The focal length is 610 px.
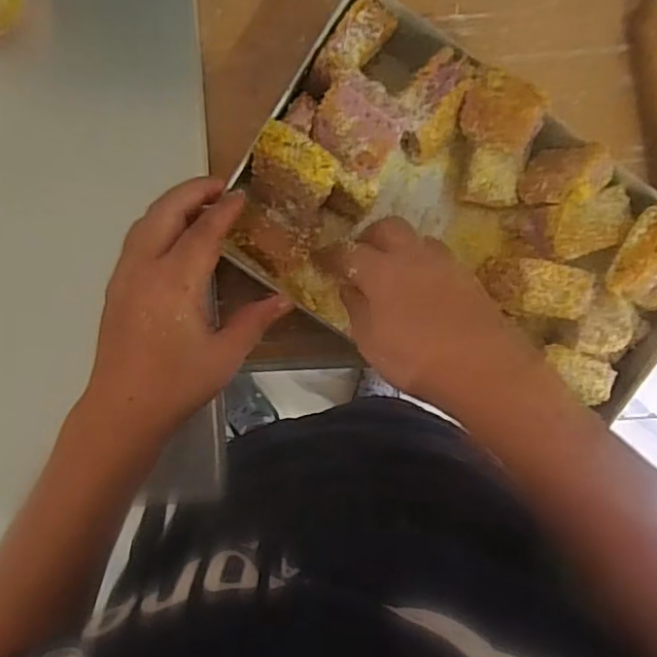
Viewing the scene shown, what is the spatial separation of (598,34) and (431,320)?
24.1 centimetres

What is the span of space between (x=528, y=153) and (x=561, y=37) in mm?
92

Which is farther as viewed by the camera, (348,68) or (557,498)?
(348,68)

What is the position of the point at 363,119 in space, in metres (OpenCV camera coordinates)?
(0.015, -0.105, 0.334)

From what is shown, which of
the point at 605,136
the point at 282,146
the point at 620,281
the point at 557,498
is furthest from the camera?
the point at 605,136

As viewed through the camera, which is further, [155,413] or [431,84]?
[431,84]

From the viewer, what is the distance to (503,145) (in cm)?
36.5

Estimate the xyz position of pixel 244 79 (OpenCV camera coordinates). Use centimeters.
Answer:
(-5.3, -14.7, 38.5)

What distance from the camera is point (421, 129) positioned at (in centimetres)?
35.1

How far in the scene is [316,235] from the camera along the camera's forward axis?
0.372 m

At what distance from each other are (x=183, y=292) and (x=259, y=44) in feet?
0.598

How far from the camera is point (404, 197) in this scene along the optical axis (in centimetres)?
39.7

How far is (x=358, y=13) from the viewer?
349mm

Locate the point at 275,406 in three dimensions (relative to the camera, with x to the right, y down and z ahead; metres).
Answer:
(-0.111, 0.163, 1.214)

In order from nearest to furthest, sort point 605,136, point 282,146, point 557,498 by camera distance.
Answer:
point 557,498 → point 282,146 → point 605,136

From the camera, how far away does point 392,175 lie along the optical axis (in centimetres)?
39.9

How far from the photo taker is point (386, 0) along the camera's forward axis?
0.354m

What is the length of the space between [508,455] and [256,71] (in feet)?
0.875

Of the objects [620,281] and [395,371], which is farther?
[620,281]

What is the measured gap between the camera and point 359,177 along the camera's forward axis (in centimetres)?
35.9

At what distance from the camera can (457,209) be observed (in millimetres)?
402

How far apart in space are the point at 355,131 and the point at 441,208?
0.090m

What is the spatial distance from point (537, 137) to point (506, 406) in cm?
17.2
